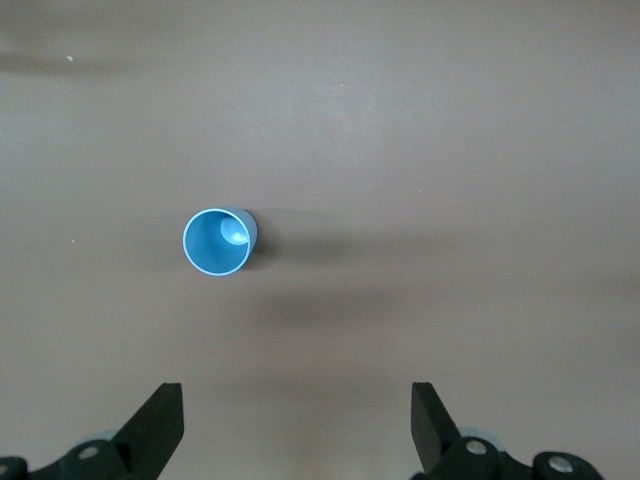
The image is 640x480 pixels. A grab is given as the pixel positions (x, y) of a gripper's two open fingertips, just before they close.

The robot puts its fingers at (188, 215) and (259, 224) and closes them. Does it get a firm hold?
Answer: Yes

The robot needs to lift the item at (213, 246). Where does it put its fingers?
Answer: [[199, 209], [244, 267]]

